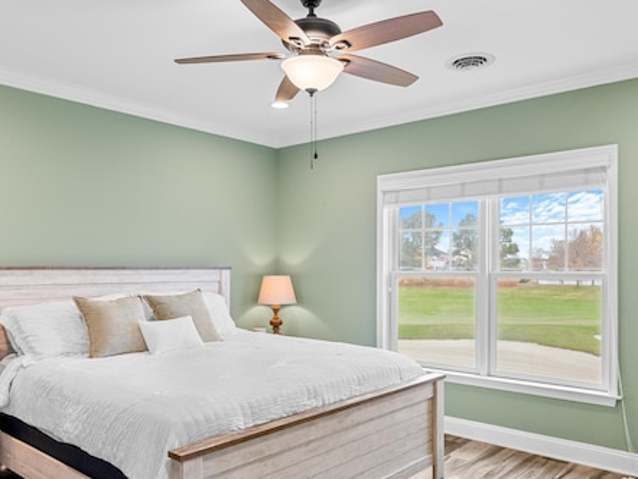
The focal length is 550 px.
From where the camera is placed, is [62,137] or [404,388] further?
[62,137]

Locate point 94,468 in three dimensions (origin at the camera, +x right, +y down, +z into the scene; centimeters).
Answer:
(-104, 106, 251)

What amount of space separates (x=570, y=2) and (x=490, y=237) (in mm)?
2001

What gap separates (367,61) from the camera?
2705 millimetres

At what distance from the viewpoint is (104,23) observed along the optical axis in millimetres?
2995

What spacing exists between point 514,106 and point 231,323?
2.77m

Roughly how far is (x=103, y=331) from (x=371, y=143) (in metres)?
2.85

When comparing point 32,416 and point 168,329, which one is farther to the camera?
point 168,329

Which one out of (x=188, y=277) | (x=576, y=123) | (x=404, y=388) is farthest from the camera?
(x=188, y=277)

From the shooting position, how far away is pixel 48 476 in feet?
9.24

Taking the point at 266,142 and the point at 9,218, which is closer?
the point at 9,218

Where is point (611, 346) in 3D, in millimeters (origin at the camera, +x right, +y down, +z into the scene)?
(1959, 723, 3736)

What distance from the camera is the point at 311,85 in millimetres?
2601

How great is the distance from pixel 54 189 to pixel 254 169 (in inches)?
80.7

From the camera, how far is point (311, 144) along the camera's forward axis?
5.50 m

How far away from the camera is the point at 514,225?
430 centimetres

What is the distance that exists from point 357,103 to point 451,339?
2.09 metres

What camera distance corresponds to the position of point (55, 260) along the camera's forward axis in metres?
3.98

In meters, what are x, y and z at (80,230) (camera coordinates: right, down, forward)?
(-1.80, -0.07, 4.13)

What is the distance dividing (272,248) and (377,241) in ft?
4.15

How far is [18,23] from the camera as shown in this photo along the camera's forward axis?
299 centimetres

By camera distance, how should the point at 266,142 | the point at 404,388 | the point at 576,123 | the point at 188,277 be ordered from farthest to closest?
the point at 266,142 > the point at 188,277 > the point at 576,123 > the point at 404,388

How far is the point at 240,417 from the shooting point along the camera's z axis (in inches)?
93.3
